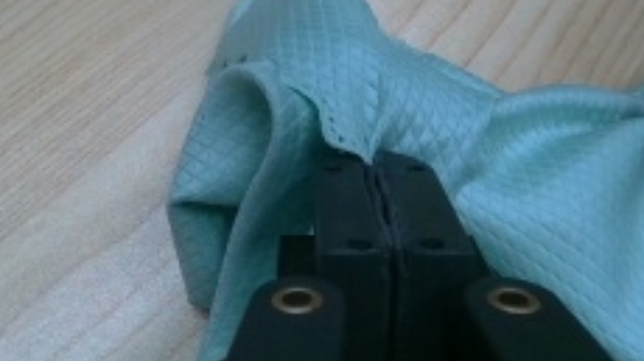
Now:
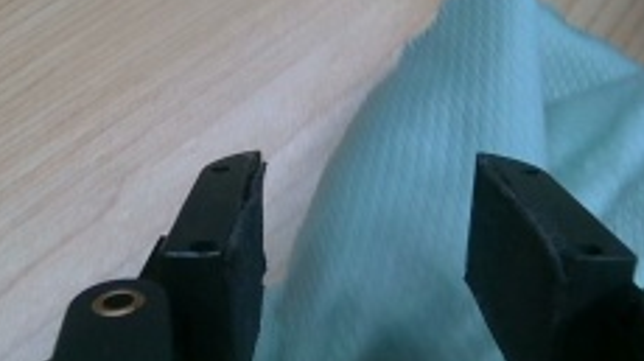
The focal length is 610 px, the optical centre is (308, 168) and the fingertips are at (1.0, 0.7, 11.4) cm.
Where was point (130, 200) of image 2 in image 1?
out of view
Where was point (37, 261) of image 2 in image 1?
out of view
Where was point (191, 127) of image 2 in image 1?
[39, 196]
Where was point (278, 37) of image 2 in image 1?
[150, 70]
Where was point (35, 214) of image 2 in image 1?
out of view
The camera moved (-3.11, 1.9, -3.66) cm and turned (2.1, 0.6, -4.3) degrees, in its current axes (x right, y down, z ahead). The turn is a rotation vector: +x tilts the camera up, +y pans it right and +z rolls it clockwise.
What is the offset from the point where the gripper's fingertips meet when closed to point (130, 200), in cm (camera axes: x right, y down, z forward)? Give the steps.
Same point in image 1: out of view, so can't triangulate
Depth by eye ≈ 16.6 cm
Right of the camera = (x − centre x) × depth ÷ focal length = (130 − 308) × 16.6 ÷ 610 = -4.8 cm
Down from the camera = (y − centre y) × depth ÷ focal length = (200 − 168) × 16.6 ÷ 610 = 0.9 cm
Offset = (right, down, depth) − fingertips = (-4.8, 0.9, 16.6) − (1.0, 0.7, 11.4) = (-5.8, 0.2, 5.2) cm
Between the fingers? no
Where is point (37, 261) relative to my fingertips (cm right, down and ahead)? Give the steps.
Same point in image 1: out of view, so can't triangulate
Depth by eye ≈ 15.7 cm
Right of the camera = (x − centre x) × depth ÷ focal length = (37 − 308) × 15.7 ÷ 610 = -7.0 cm
Down from the camera = (y − centre y) × depth ÷ focal length = (261 − 168) × 15.7 ÷ 610 = 2.4 cm
Offset = (right, down, depth) − fingertips = (-7.0, 2.4, 15.7) − (1.0, 0.7, 11.4) = (-8.0, 1.7, 4.3) cm
Between the fingers? no
